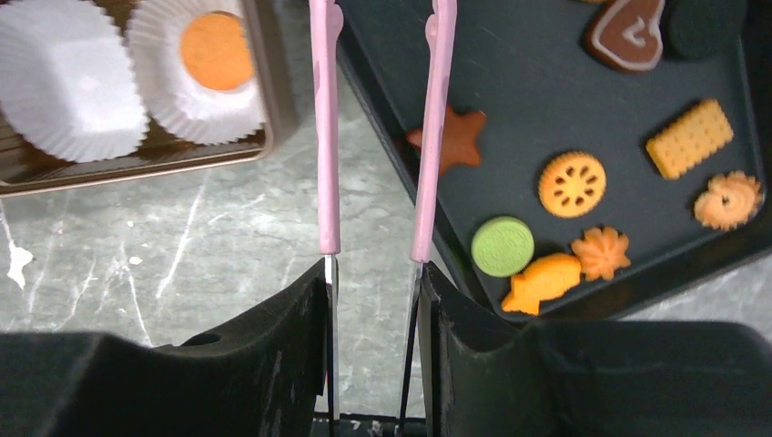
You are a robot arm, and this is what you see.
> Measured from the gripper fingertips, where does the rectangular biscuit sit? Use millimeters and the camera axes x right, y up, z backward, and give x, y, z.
(203, 70, -107)
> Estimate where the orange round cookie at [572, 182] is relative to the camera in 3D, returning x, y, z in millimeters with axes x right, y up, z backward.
(120, 23, -264)
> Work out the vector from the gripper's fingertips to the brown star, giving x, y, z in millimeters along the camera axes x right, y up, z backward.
(48, 58, -102)
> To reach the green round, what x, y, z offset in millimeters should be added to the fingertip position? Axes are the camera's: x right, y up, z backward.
(83, 1, -129)
